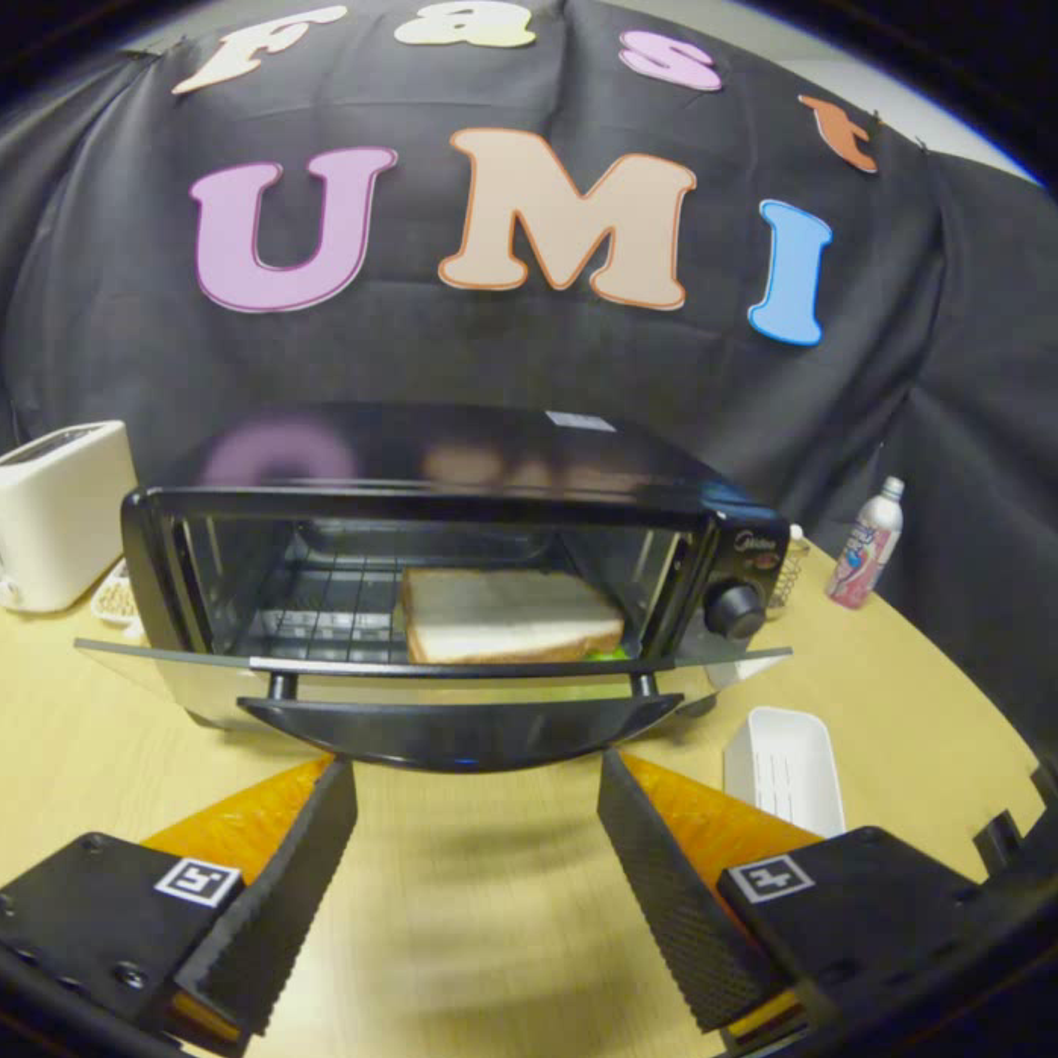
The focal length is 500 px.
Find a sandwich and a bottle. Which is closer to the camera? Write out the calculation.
Sandwich: pixel (508, 614), depth: about 25.0 cm
Bottle: pixel (866, 546), depth: about 45.8 cm
Comparison: 25.0 < 45.8
Closer to the camera: sandwich
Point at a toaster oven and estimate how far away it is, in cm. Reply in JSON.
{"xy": [440, 461], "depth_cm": 22.3}
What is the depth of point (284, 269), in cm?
48.4
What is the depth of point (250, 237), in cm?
44.8
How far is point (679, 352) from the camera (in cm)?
61.4
